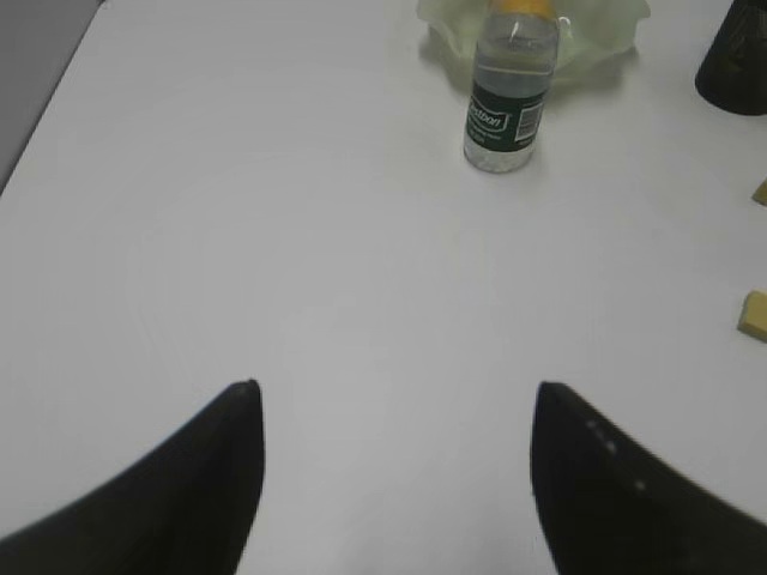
Query: Were the photo printed and hung upside down on a wall, which of the bottle located at (515, 60) or the yellow eraser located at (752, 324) would be seen nearer the floor?
Result: The bottle
Query: If one sentence says the bottle located at (515, 60) is not left of centre and another says the bottle located at (515, 60) is not right of centre, which sentence is wrong, the first or the second?
Result: The second
Query: From the viewpoint of someone standing in front of the camera but facing away from the lens, on which side, left or right, does the bottle located at (515, 60) sit relative to the yellow eraser?
Result: Left
Query: In a per-half count of items, which half's total, right or left, does the yellow eraser not add to?
Result: Left
